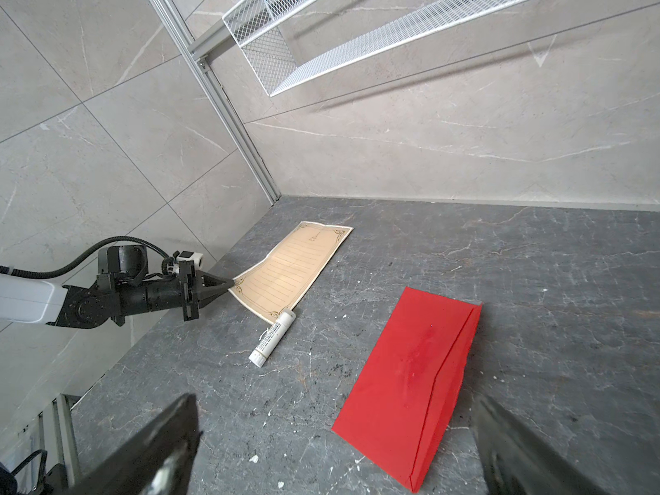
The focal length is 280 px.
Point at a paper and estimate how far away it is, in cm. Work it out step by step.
Position in the image: (272, 286)
Edge pixels: (246, 307), (343, 226)
Size in the image = √((343 - 246)² + (307 - 226)²) = 126 px
Physical size ≈ 26.9 cm
Depth = focal length × physical size / size in the image = 280 × 26.9 / 126 = 59.8 cm
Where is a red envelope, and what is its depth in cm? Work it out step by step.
Position in the image: (396, 413)
Edge pixels: (374, 462), (447, 298)
Size in the image = √((447 - 374)² + (462 - 298)²) = 180 px
Physical size ≈ 21.6 cm
Depth = focal length × physical size / size in the image = 280 × 21.6 / 180 = 33.6 cm
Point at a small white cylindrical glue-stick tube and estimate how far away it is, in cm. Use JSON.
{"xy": [275, 332], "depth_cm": 46.8}
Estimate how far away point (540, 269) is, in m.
0.38
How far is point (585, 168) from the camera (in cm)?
41.5
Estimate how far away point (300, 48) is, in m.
0.56
